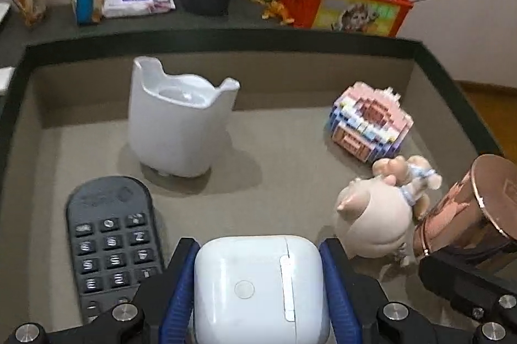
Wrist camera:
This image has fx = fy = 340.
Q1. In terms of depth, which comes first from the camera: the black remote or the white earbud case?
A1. white earbud case

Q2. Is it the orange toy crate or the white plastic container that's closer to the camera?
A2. white plastic container

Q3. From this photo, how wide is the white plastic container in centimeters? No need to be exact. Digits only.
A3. 5

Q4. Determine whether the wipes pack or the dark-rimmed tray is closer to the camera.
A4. dark-rimmed tray

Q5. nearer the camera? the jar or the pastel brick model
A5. jar

